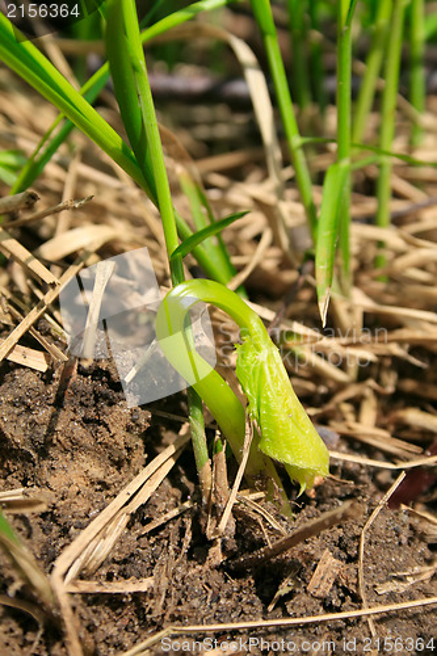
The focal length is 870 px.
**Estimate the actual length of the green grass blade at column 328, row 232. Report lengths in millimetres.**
40 millimetres

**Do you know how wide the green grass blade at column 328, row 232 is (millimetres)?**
5 millimetres

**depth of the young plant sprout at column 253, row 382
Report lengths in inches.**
7.6 inches

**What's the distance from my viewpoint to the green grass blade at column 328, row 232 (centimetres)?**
21.4 centimetres

